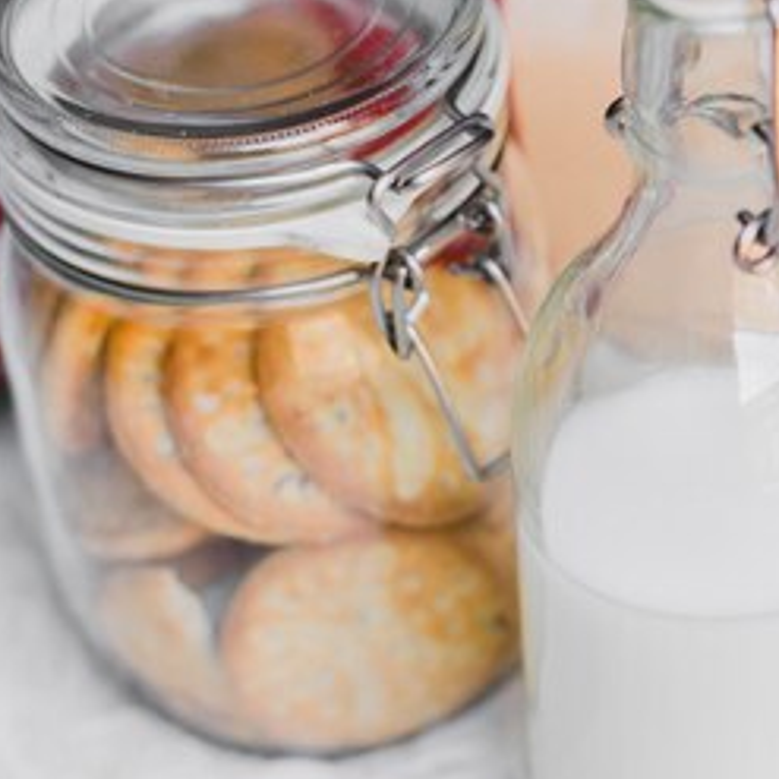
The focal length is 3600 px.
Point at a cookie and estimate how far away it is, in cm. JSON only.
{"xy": [364, 638], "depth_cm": 67.4}
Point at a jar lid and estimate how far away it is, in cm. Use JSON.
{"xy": [241, 64], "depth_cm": 65.0}
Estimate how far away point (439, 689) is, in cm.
69.3
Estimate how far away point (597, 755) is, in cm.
63.2
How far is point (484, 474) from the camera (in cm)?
66.6
